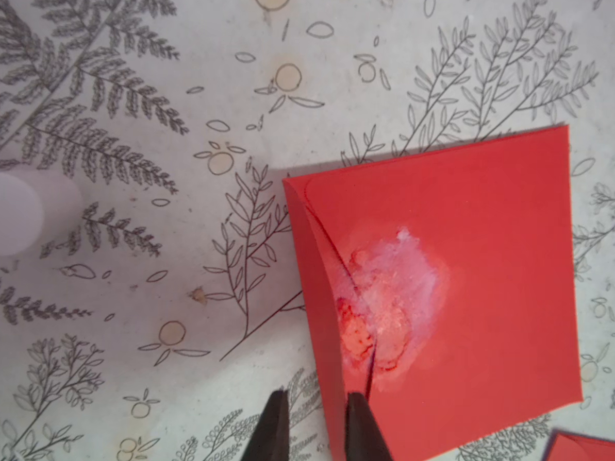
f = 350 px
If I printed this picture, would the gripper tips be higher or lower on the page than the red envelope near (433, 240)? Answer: Lower
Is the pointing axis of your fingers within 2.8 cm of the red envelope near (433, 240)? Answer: Nope
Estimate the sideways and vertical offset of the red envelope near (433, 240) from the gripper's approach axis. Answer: Right 3.7 cm, up 2.5 cm
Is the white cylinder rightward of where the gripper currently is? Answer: Nope
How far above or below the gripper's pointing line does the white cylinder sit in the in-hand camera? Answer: Up 5.0 cm
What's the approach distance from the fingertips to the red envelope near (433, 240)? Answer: Approx. 4.0 cm
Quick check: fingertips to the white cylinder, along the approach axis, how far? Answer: Approx. 1.3 cm
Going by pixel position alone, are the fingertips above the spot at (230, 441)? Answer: Yep
